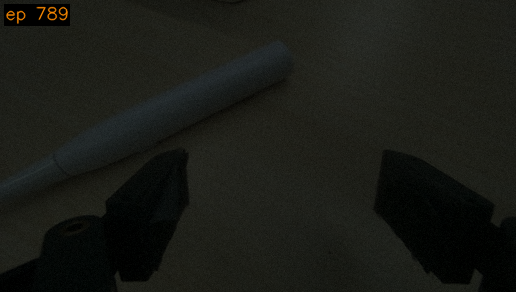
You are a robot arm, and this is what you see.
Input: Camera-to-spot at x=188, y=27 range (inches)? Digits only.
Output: 9.0
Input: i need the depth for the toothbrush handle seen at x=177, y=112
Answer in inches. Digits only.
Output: 6.3
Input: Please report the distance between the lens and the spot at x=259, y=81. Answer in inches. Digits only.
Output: 6.8
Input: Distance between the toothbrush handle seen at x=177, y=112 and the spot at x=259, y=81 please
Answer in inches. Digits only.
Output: 2.2
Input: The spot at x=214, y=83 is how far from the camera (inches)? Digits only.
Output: 6.5
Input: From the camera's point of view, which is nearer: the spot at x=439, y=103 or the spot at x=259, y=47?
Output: spot at x=439, y=103
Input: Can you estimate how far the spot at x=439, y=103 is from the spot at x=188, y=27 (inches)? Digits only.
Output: 8.1
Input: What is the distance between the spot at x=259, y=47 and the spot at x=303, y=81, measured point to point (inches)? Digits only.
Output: 2.0
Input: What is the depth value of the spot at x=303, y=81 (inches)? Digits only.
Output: 7.6
